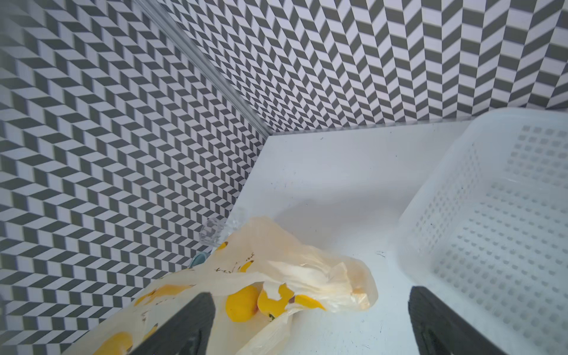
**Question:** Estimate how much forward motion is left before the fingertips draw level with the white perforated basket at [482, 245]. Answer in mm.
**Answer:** about 167mm

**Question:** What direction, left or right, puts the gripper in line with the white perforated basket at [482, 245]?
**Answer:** right

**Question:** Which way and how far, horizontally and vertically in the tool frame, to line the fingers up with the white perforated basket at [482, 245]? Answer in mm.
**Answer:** 278mm to the right, then 124mm down

